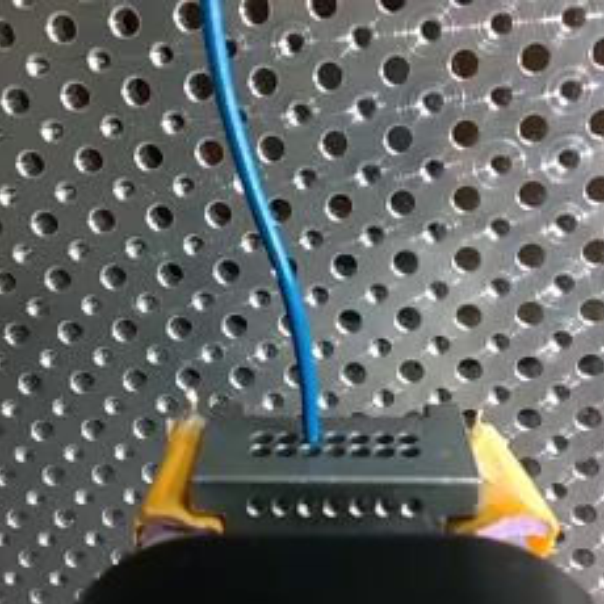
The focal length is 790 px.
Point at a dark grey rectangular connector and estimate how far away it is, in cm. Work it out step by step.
Location: (387, 476)
Edge pixels: (195, 468), (476, 468)
Size in pixels = 476 - 195 = 281 px
Real size: about 4.1 cm
Depth = focal length * real size / size in pixels = 790 * 4.1 / 281 = 11.5 cm
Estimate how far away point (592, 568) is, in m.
0.299
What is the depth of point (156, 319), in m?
0.277
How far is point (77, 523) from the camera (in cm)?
31.7
